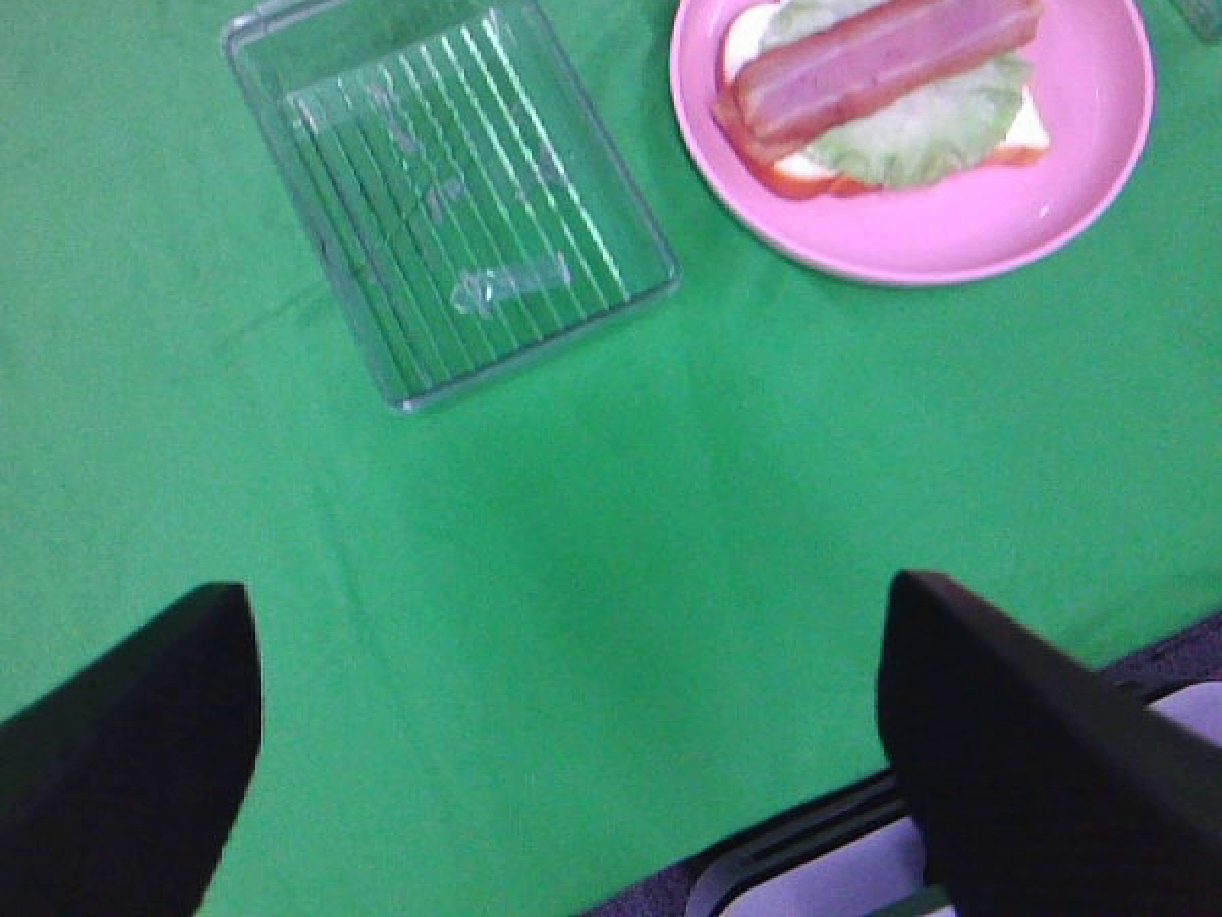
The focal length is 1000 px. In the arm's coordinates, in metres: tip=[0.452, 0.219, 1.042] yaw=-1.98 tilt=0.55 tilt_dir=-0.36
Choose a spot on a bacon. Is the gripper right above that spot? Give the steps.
Bacon: pixel (817, 82)
Going straight down, the gripper lands at: (570, 597)
Gap right in the picture ≈ 0.105 m
Gap up in the picture ≈ 0.223 m
Picture right, in the arm's axes = (cos(yaw), sin(yaw)) = (cos(-1.98), sin(-1.98)) = (-0.398, -0.917)
Picture up, in the arm's axes = (-sin(yaw), cos(yaw)) = (0.917, -0.398)
Move = gap right × picture right + gap up × picture up = 0.105 × (-0.398, -0.917) + 0.223 × (0.917, -0.398) = (0.163, -0.185) m
Target = tip + move = (0.452, 0.219) + (0.163, -0.185) = (0.615, 0.034) m
Length of the move = √(0.163² + (-0.185)²) = 0.247 m
Lined up (within 0.02 m)? 0.247 ≥ 0.02, so no
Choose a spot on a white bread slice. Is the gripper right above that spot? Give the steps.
White bread slice: pixel (799, 178)
Going straight down, the gripper lands at: (570, 597)
Gap right in the picture ≈ 0.099 m
Gap up in the picture ≈ 0.185 m
Picture right, in the arm's axes = (cos(yaw), sin(yaw)) = (cos(-1.98), sin(-1.98)) = (-0.398, -0.917)
Picture up, in the arm's axes = (-sin(yaw), cos(yaw)) = (0.917, -0.398)
Move = gap right × picture right + gap up × picture up = 0.099 × (-0.398, -0.917) + 0.185 × (0.917, -0.398) = (0.130, -0.164) m
Target = tip + move = (0.452, 0.219) + (0.130, -0.164) = (0.582, 0.055) m
Length of the move = √(0.130² + (-0.164)²) = 0.209 m
Lined up (within 0.02 m)? 0.209 ≥ 0.02, so no
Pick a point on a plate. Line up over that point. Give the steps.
Plate: pixel (974, 225)
Going straight down, the gripper lands at: (570, 597)
Gap right in the picture ≈ 0.180 m
Gap up in the picture ≈ 0.168 m
Picture right, in the arm's axes = (cos(yaw), sin(yaw)) = (cos(-1.98), sin(-1.98)) = (-0.398, -0.917)
Picture up, in the arm's axes = (-sin(yaw), cos(yaw)) = (0.917, -0.398)
Move = gap right × picture right + gap up × picture up = 0.180 × (-0.398, -0.917) + 0.168 × (0.917, -0.398) = (0.082, -0.232) m
Target = tip + move = (0.452, 0.219) + (0.082, -0.232) = (0.534, -0.013) m
Length of the move = √(0.082² + (-0.232)²) = 0.246 m
Already lined up (within 0.02 m)? 0.246 ≥ 0.02, so no
